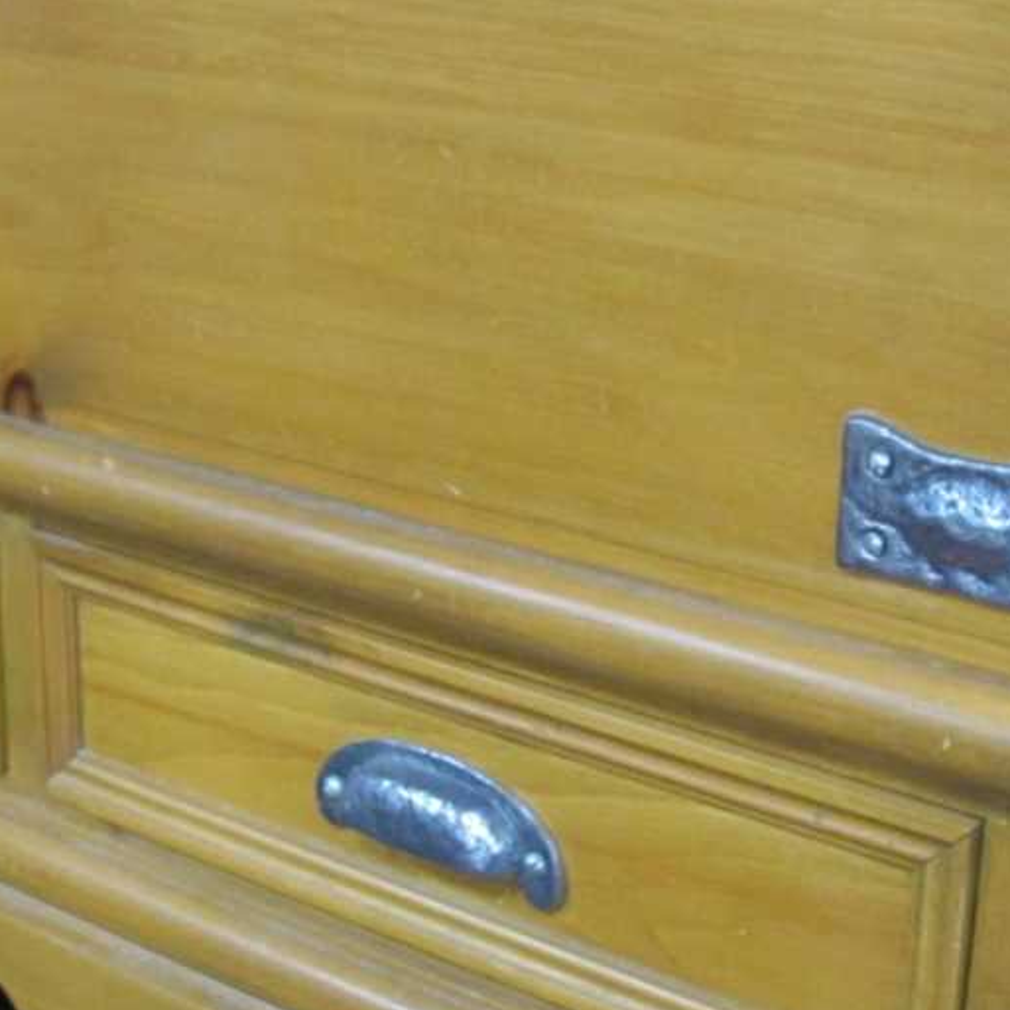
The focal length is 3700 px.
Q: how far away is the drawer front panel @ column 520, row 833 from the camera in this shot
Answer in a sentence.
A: The depth is 1.32 metres.
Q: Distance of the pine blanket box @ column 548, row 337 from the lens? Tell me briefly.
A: 1.26 metres.
